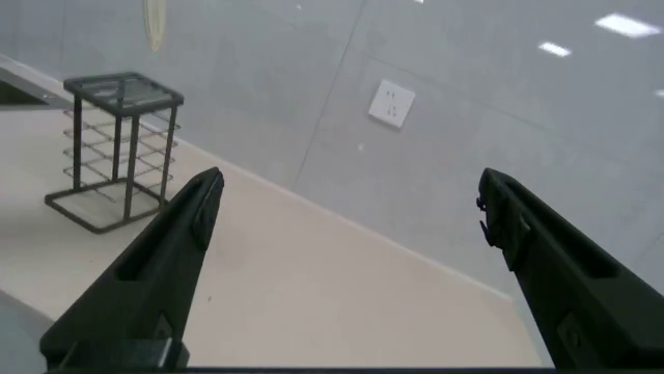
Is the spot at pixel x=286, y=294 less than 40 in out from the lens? yes
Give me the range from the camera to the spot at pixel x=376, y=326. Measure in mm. 504 mm
